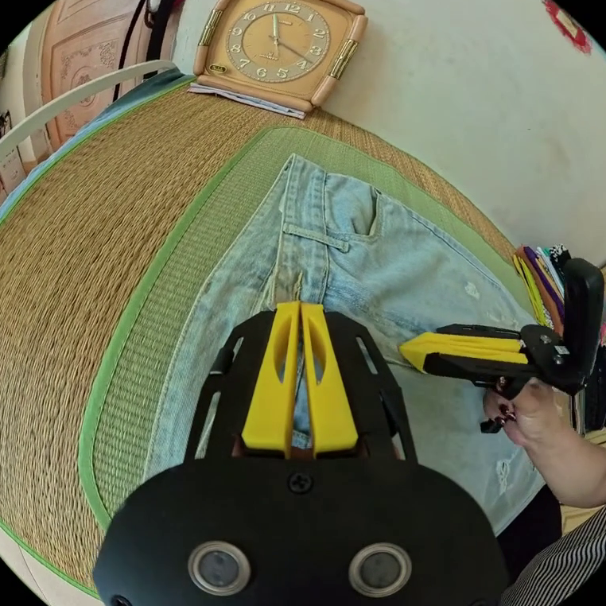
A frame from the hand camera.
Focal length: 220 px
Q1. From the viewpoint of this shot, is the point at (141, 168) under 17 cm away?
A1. no

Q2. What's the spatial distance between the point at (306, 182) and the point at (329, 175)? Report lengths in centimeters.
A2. 4.7 cm

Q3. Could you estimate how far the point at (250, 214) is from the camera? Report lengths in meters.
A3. 0.263 m

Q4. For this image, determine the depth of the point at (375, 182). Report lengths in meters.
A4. 0.434 m

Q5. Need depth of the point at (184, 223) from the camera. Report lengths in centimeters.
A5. 22.3 cm

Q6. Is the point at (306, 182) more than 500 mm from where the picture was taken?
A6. no

